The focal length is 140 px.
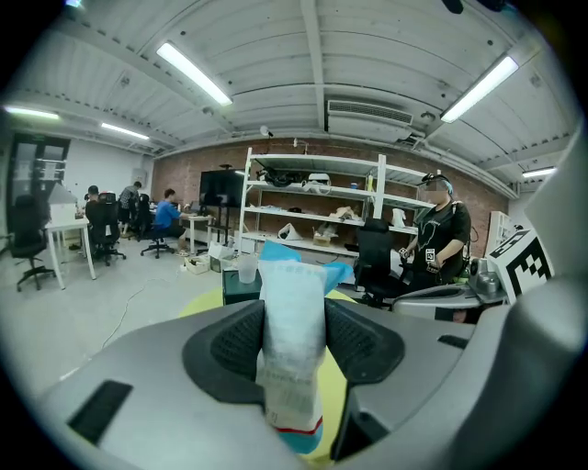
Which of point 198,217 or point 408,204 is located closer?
point 408,204

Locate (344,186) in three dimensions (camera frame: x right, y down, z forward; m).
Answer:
(0.980, -0.892, 2.465)

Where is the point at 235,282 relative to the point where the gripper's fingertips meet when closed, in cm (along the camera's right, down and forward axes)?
(-19.2, 10.3, 31.0)

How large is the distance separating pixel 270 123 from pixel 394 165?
2764 mm

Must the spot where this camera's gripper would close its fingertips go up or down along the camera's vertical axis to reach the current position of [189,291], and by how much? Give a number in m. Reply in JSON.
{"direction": "down", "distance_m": 0.690}

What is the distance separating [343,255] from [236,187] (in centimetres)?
239.0

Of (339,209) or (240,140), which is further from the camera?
(240,140)

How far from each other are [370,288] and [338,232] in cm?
140.7

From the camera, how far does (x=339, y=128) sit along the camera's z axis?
6.812ft

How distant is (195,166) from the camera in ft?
10.307

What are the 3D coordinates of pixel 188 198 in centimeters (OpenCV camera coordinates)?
(-287.2, -98.0, 328.6)

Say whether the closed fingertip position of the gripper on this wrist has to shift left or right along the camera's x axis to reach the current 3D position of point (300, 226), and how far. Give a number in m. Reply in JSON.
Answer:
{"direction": "right", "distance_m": 0.148}

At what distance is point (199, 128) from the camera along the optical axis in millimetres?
2656

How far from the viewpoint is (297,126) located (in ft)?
8.612

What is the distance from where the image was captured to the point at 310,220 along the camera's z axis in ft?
8.666

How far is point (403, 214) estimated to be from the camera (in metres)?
1.858

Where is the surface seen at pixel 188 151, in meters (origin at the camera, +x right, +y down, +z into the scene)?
(-3.017, -2.420, 3.148)

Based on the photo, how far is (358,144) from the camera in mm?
2335

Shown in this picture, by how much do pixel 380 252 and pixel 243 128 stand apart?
12.640 feet

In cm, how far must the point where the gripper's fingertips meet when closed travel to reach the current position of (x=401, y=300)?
13.8

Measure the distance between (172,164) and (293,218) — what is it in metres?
4.315

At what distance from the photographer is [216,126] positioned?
8.604 feet

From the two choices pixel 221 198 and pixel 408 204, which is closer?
pixel 408 204

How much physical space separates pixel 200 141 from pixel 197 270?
11.389 ft

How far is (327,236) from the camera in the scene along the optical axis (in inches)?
79.48

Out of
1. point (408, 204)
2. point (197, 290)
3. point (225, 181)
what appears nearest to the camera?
point (197, 290)

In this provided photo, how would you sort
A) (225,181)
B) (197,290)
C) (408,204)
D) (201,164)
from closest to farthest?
(197,290) → (408,204) → (225,181) → (201,164)
